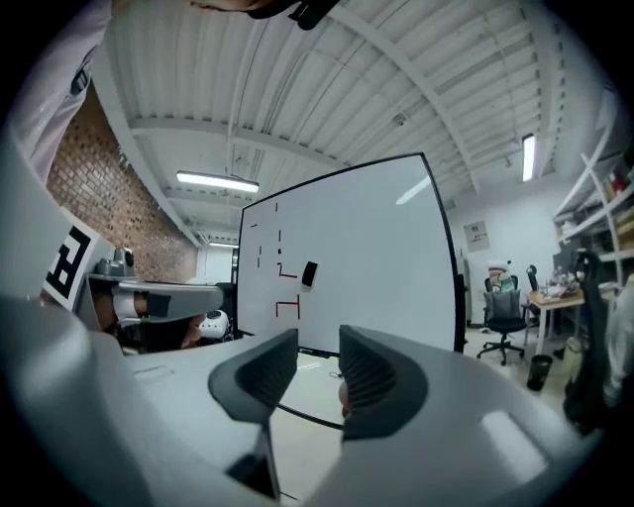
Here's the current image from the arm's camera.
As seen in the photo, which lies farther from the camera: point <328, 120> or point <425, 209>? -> Point <328, 120>.
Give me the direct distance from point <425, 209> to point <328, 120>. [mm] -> Approximately 1692 millimeters.
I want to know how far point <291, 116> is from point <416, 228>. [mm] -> Approximately 1828 millimeters.
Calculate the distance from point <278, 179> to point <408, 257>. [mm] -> Approximately 2588 millimeters.
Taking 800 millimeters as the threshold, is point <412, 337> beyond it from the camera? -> No.
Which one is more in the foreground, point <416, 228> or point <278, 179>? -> Point <416, 228>.
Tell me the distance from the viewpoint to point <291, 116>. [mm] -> Approximately 1357 millimeters.
